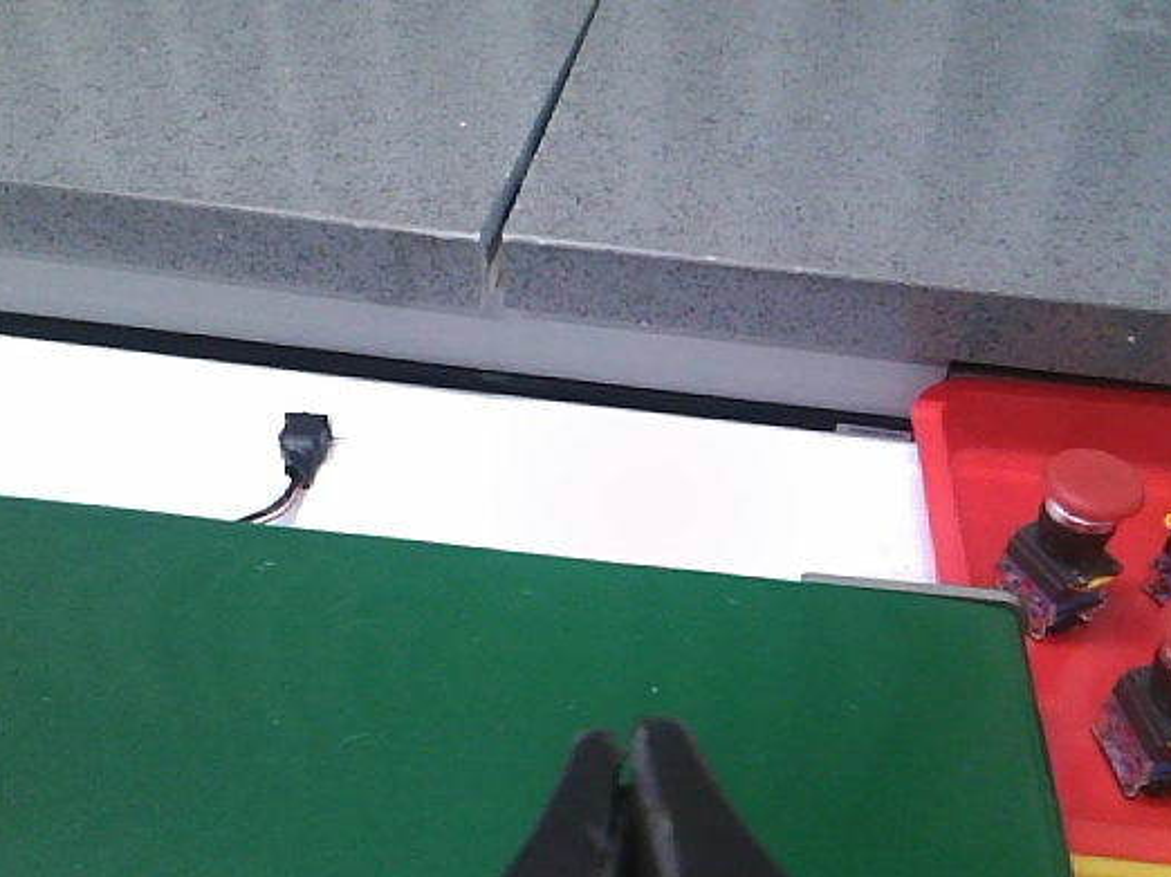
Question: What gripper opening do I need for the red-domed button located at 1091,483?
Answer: Approximately 0.04 m.

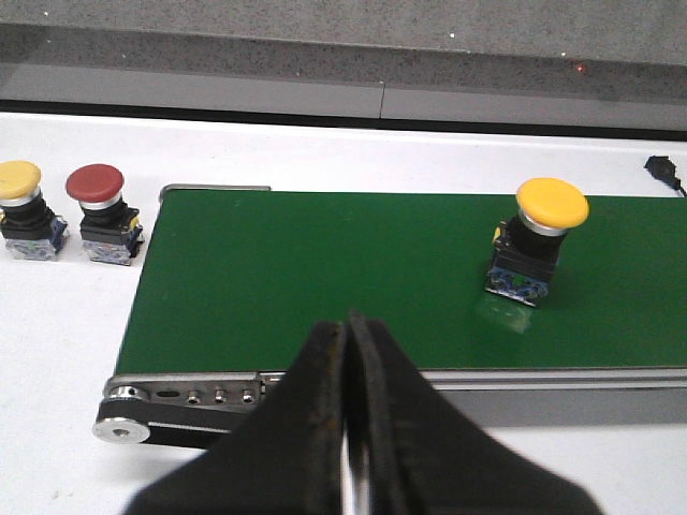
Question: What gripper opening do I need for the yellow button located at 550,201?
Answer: Approximately 0.04 m.

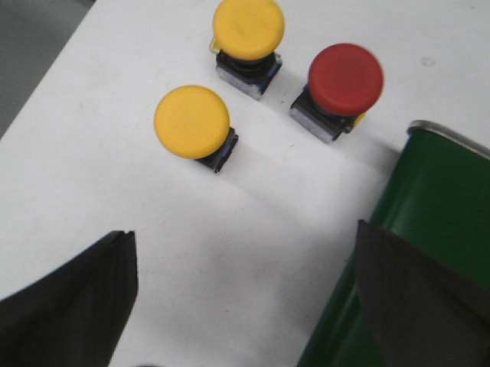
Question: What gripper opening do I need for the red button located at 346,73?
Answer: Approximately 0.04 m.

